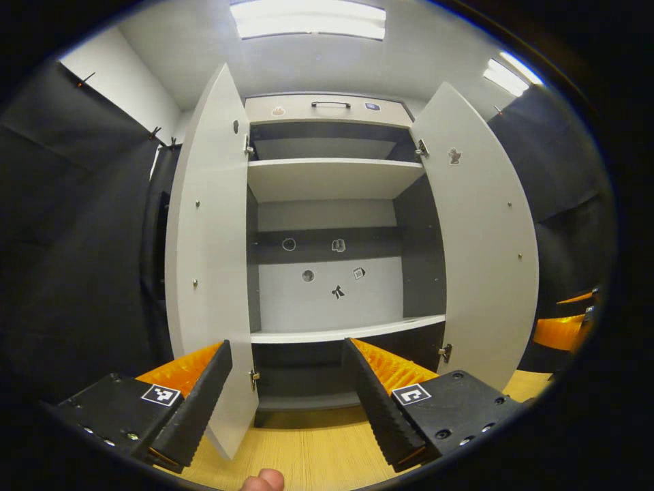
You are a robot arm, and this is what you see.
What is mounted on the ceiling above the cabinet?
A bright rectangular light is on the ceiling above the cabinet.
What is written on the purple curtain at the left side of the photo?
The curtain at the left is black, not purple, and no writing can be seen on it.
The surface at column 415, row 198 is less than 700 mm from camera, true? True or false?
true
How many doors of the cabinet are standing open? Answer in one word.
Two
